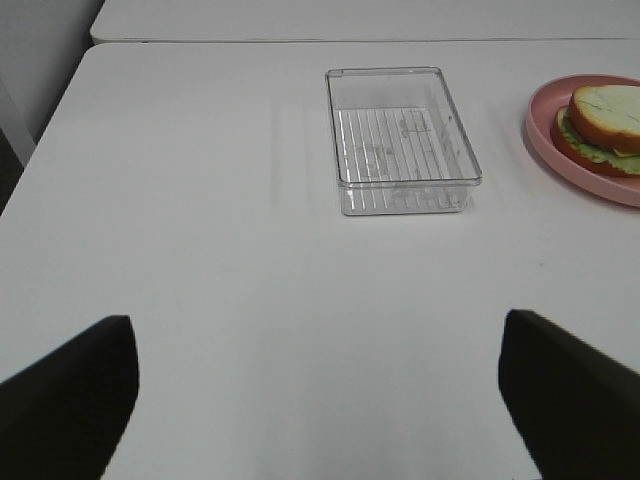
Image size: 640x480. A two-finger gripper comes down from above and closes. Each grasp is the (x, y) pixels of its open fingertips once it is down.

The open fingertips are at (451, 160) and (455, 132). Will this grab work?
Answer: No

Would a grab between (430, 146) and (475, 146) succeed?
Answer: Yes

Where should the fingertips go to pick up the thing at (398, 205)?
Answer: [[423, 132], [469, 127]]

